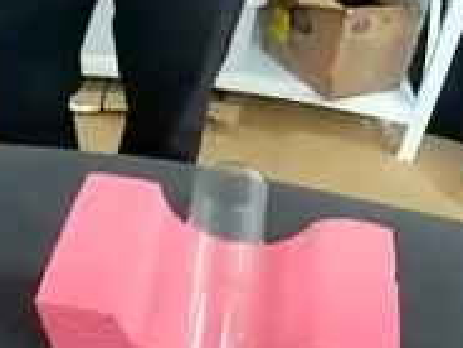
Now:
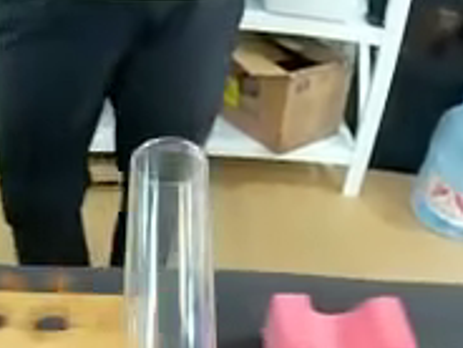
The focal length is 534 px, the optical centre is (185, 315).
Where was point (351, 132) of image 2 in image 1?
[412, 88]
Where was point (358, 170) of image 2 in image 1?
[416, 131]
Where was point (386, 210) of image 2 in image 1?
[442, 180]
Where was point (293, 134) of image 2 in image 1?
[345, 80]
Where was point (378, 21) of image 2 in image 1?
out of view
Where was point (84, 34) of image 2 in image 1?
out of view
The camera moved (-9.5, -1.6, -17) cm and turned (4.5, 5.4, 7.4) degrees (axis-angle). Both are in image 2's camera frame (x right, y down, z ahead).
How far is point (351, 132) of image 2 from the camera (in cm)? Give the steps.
In image 1: (412, 88)
Lens distortion: too large to triangulate
Depth ≈ 156.1 cm
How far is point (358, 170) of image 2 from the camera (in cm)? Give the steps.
In image 1: (416, 131)
Lens distortion: too large to triangulate
Depth ≈ 158.3 cm
